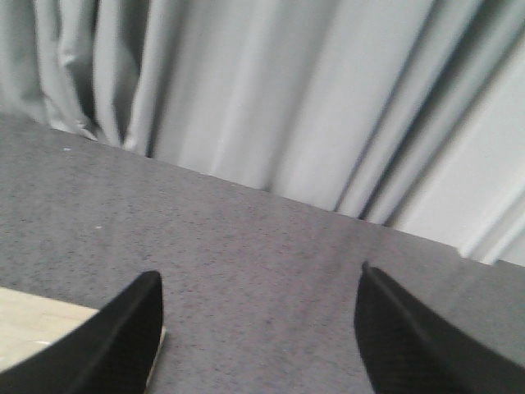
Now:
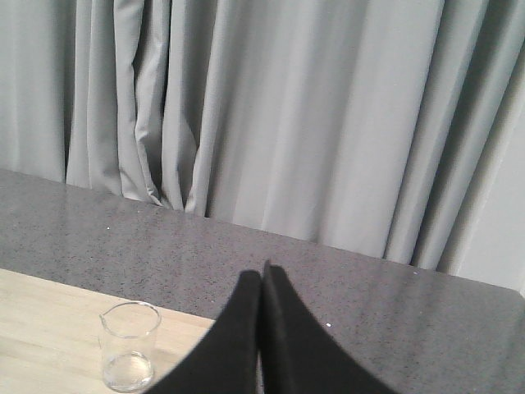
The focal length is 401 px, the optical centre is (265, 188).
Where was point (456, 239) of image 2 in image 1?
[410, 197]
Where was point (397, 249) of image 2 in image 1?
[350, 203]
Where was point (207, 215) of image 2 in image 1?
[149, 155]
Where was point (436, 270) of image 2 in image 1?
[385, 225]
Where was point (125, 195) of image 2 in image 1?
[52, 124]
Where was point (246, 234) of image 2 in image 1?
[194, 182]
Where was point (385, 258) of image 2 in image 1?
[336, 211]
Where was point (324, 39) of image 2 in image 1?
out of view
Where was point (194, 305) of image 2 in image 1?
hidden
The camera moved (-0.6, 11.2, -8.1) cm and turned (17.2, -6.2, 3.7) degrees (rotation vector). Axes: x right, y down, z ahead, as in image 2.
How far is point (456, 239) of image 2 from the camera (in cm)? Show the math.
Same point in image 1: (410, 197)
Lens distortion: small
Corrected for the turn = (410, 197) rotated by (-17.2, 6.2, -3.7) degrees = (475, 313)
Parallax in y = 313 - 239 = 74 px
Pixels from centre = 313 - 188 = 125 px
Depth = (focal length * move down - pixels from centre * move ahead) / parallax = (401 * 11.2 - 125 * (-8.1)) / 74 = (4491.2 - (-1012.5)) / 74 = 5503.7 / 74 = 74.4 cm
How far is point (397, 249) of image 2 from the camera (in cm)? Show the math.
Same point in image 1: (350, 203)
Lens distortion: small
Corrected for the turn = (350, 203) rotated by (-17.2, 6.2, -3.7) degrees = (408, 324)
Parallax in y = 324 - 249 = 75 px
Pixels from centre = 324 - 188 = 136 px
Depth = (focal length * move down - pixels from centre * move ahead) / parallax = (401 * 11.2 - 136 * (-8.1)) / 75 = (4491.2 - (-1101.6)) / 75 = 5592.8 / 75 = 74.6 cm
